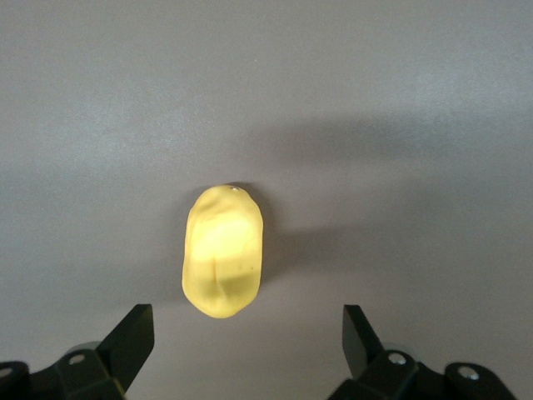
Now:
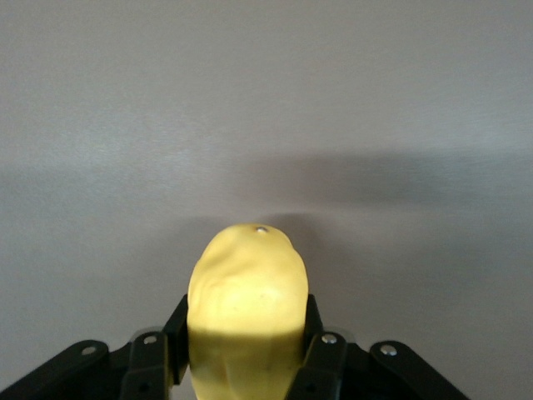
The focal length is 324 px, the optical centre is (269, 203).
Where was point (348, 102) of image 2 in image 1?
[312, 59]
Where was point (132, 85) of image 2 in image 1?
[135, 60]
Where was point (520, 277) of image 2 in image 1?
[454, 186]
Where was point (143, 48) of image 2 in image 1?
[141, 28]
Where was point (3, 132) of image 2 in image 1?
[32, 110]
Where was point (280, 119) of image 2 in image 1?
[259, 78]
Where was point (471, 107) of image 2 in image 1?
[409, 54]
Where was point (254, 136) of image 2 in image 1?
[240, 93]
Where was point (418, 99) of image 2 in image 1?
[367, 52]
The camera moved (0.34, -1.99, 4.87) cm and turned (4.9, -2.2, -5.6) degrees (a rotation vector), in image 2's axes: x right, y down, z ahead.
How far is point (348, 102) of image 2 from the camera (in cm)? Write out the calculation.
Match in image 1: (312, 59)
Lens distortion: small
With the camera's turn undone = (312, 59) rotated by (-4.9, 2.2, 5.6) degrees = (335, 95)
Disparity in x = 335 - 348 = -13 px
Pixels from centre = 335 - 269 = 66 px
Depth = (focal length * move right - pixels from centre * move ahead) / disparity = (324 * 0.34 - 66 * 4.87) / (-13) = (110.16 - 321.42) / (-13) = -211.26 / (-13) = 16.3 cm
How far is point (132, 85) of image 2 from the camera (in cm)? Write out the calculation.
Match in image 1: (135, 60)
Lens distortion: small
With the camera's turn undone = (135, 60) rotated by (-4.9, 2.2, 5.6) degrees = (166, 83)
Disparity in x = 166 - 132 = 34 px
Pixels from centre = 166 - 269 = -103 px
Depth = (focal length * move right - pixels from centre * move ahead) / disparity = (324 * 0.34 - (-103) * 4.87) / 34 = (110.16 - (-501.61)) / 34 = 611.77 / 34 = 18.0 cm
